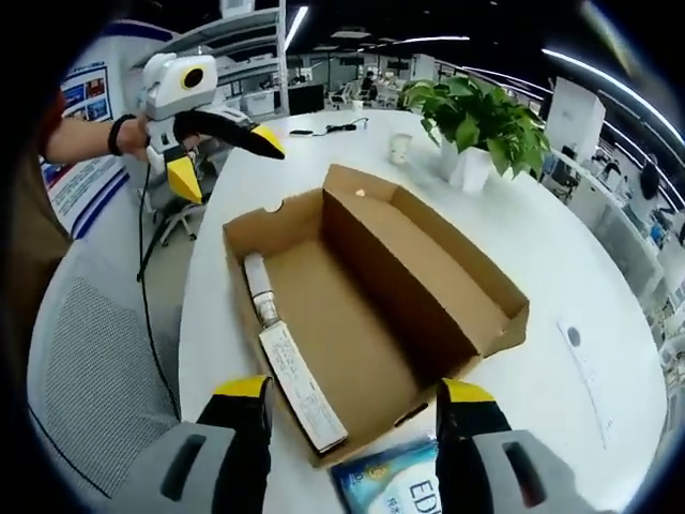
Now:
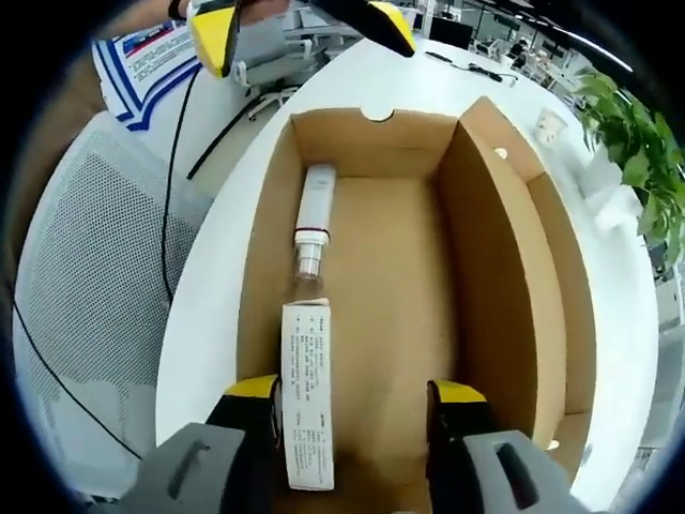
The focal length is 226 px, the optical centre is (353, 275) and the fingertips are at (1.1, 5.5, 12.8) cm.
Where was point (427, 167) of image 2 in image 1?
[317, 228]
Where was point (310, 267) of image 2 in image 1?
[271, 314]
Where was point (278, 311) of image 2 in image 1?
[258, 339]
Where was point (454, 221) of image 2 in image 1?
[346, 252]
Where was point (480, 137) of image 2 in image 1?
[341, 192]
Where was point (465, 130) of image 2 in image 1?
[328, 193]
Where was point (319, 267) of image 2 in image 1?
[276, 312]
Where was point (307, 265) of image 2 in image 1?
[269, 314]
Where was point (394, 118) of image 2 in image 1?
[284, 205]
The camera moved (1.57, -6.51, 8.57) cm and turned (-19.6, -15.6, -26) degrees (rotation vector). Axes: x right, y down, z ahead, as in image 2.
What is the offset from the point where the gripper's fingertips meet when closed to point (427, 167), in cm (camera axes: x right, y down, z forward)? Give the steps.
Match in image 1: (317, 228)
Lens distortion: too large to triangulate
Depth ≈ 21.0 cm
Right of the camera ≈ 7.8 cm
Down from the camera ≈ -11.5 cm
From the fingertips = (right, down, depth) − fingertips = (7.8, -11.5, 21.0) − (1.1, 5.5, 12.8) = (6.7, -17.0, 8.2) cm
Would the fingertips close on that exact spot? no
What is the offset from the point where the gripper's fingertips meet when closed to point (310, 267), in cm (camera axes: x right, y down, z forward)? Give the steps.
Match in image 1: (271, 314)
Lens distortion: small
Without the rotation = (271, 314) rotated by (19.6, 15.6, 26) degrees = (342, 213)
Parallax in y = 213 − 267 = -54 px
Pixels from centre = 213 − 275 = -62 px
Depth = (focal length × move down − pixels from centre × move ahead) ÷ parallax = (226 × (-6.51) − (-62) × 8.57) ÷ (-54) = (-1471.26 − (-531.34)) ÷ (-54) = -939.92 ÷ (-54) = 17.4 cm
Right of the camera = (x − centre x) × depth ÷ focal length = (310 − 353) × 17.4 ÷ 226 = -3.3 cm
Down from the camera = (y − centre y) × depth ÷ focal length = (267 − 275) × 17.4 ÷ 226 = -0.6 cm
From the fingertips = (right, down, depth) − fingertips = (-3.3, -0.6, 17.4) − (1.1, 5.5, 12.8) = (-4.4, -6.1, 4.6) cm
Would the fingertips close on that exact spot? no
